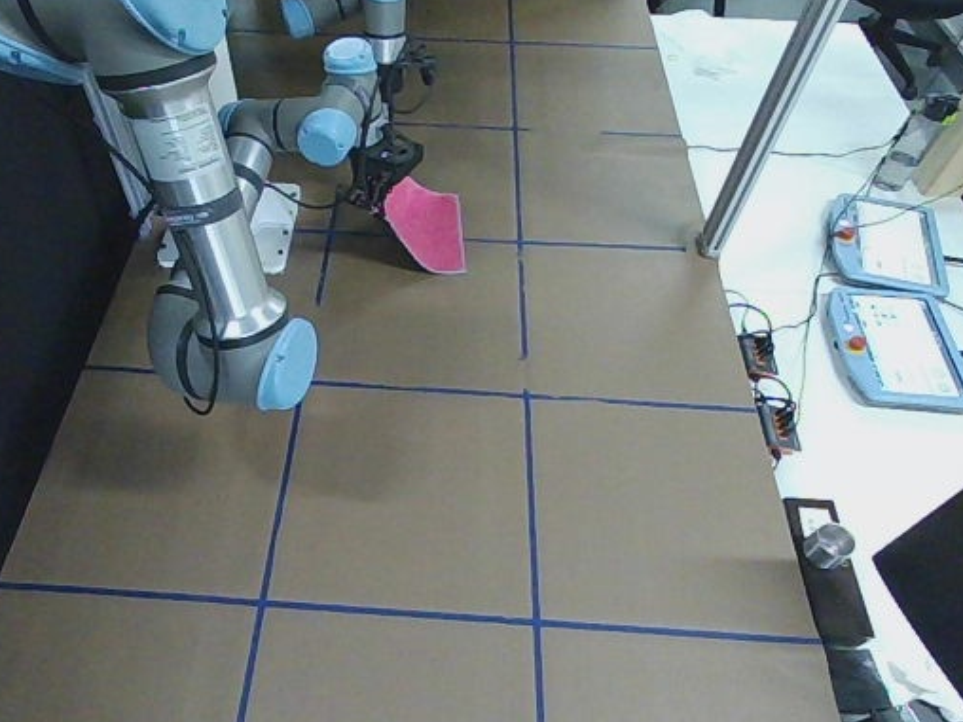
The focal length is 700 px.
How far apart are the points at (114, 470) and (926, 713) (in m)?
1.287
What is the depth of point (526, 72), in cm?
185.0
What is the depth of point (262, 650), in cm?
98.2
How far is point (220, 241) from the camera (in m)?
0.767
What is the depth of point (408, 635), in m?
0.994
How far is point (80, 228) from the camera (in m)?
1.415
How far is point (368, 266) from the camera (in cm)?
142.2
